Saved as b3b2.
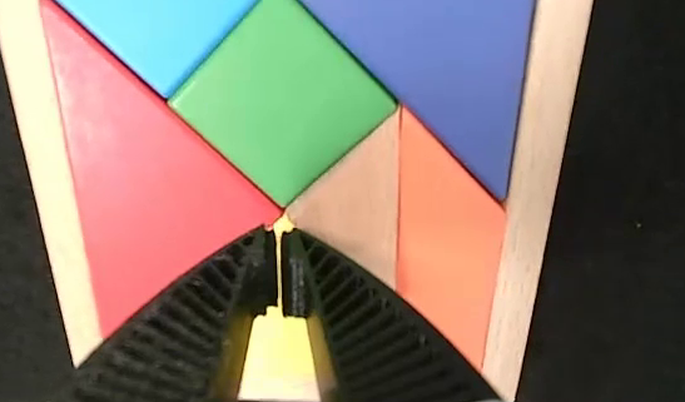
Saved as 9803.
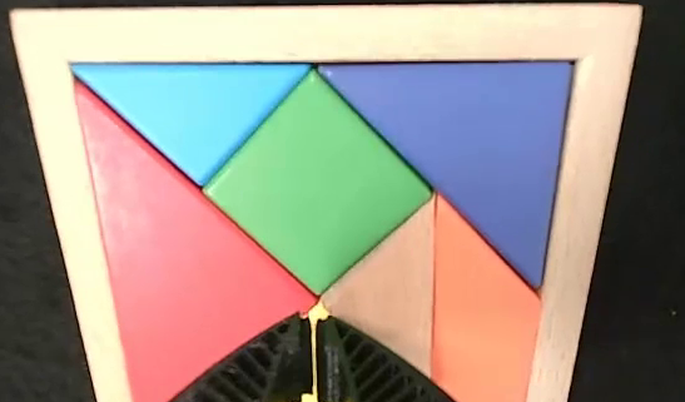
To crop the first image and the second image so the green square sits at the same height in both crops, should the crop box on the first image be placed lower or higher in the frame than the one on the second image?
higher
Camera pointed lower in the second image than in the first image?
no
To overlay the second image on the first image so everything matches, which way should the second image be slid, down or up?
up
